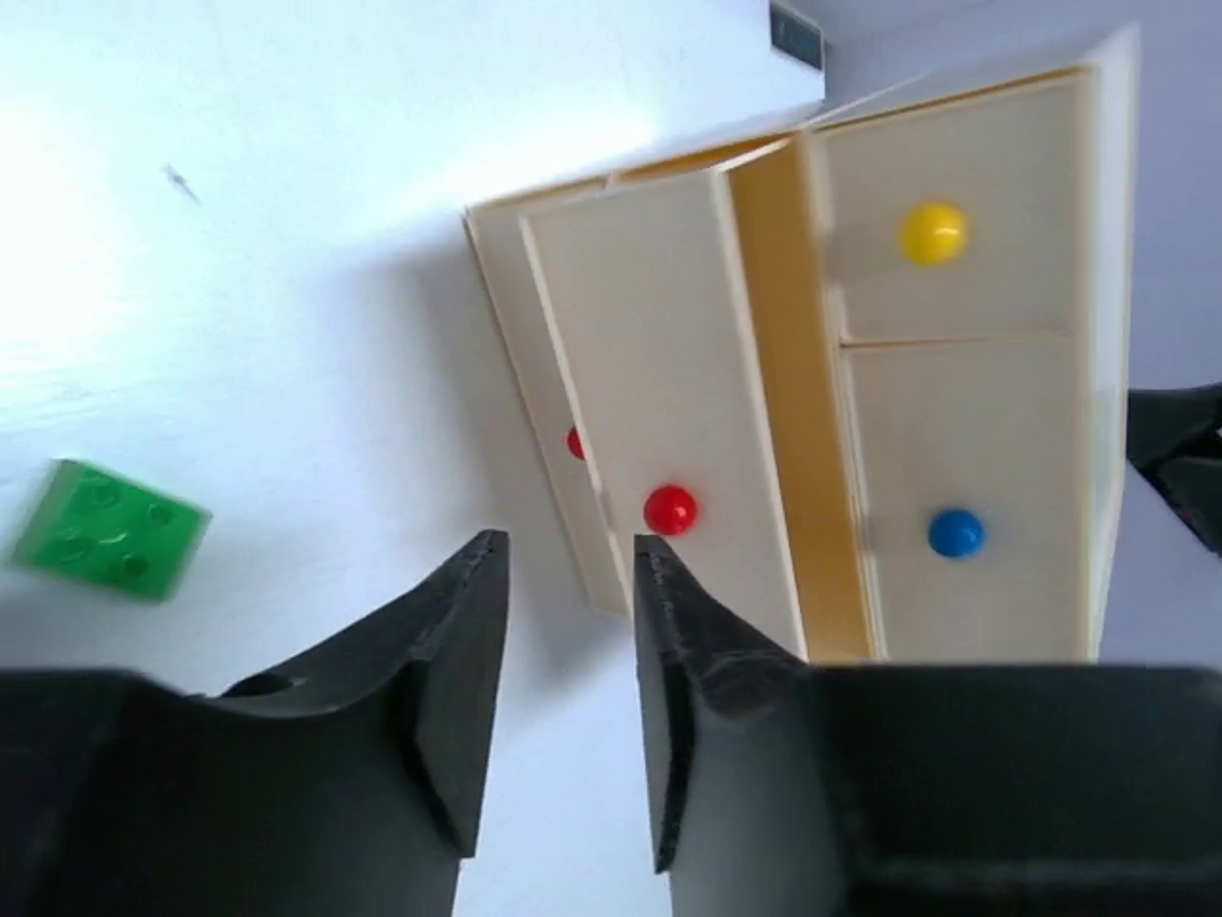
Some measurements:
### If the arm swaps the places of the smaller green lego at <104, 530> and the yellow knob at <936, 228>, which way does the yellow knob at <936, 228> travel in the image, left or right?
Left.

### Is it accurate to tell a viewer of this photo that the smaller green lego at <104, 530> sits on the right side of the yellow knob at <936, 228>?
No.

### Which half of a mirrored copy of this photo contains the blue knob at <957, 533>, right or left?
Left.

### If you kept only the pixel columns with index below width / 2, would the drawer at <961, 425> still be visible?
No.

